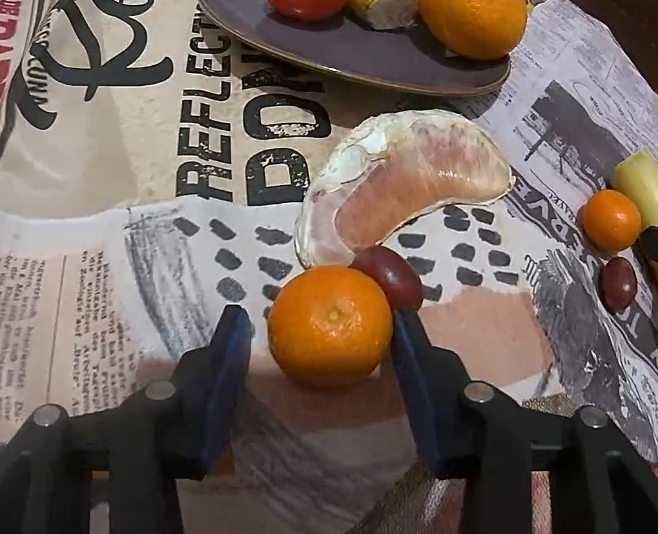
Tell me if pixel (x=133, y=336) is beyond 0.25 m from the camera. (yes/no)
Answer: No.
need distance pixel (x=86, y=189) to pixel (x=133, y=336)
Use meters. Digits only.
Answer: 0.068
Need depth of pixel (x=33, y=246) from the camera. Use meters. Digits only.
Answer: 0.126
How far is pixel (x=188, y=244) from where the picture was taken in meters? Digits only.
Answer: 0.136
